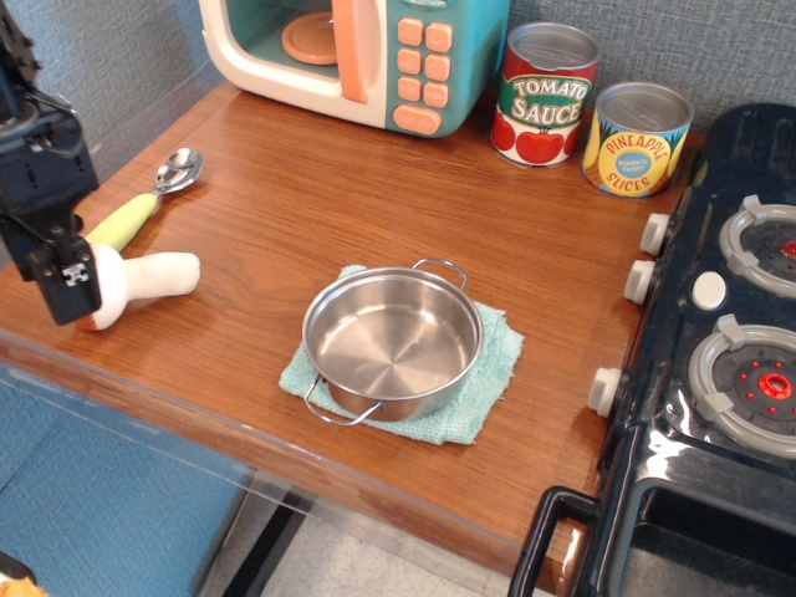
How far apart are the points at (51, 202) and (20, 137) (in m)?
0.037
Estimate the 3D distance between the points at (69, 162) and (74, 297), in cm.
7.3
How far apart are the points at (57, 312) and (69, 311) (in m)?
0.010
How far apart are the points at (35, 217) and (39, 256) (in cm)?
2.1
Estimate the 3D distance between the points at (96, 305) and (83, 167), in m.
0.076
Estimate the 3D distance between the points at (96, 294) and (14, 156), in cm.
8.2
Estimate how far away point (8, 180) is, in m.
0.378
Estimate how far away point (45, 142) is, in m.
0.381
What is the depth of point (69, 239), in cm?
39.1
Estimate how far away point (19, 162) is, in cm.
37.7
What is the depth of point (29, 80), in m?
0.370
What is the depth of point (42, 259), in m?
0.379
